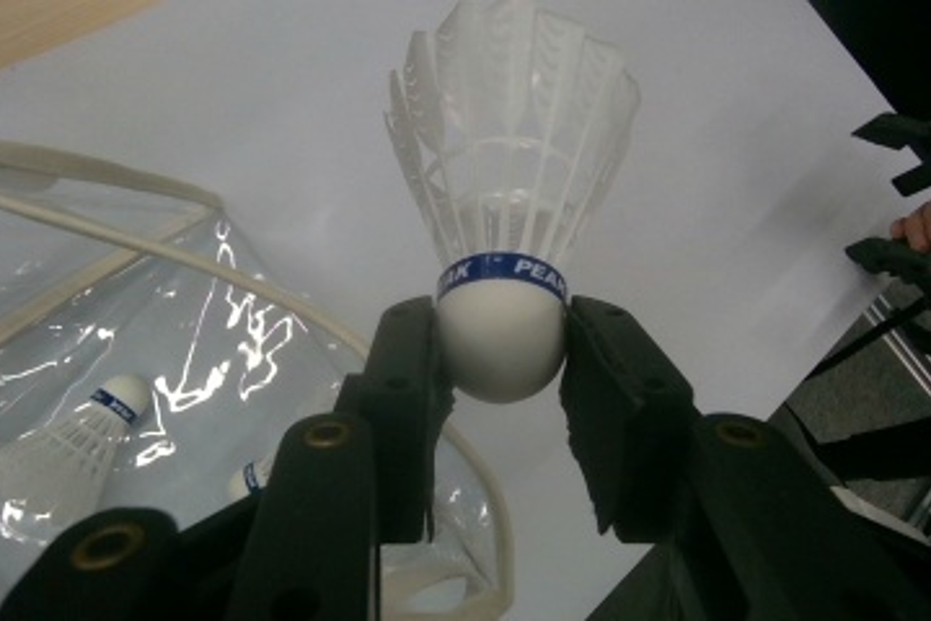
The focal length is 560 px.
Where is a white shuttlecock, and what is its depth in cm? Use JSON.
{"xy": [45, 472], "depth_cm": 27.2}
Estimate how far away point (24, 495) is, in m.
0.265
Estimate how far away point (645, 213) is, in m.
0.440
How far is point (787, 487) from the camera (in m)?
0.060
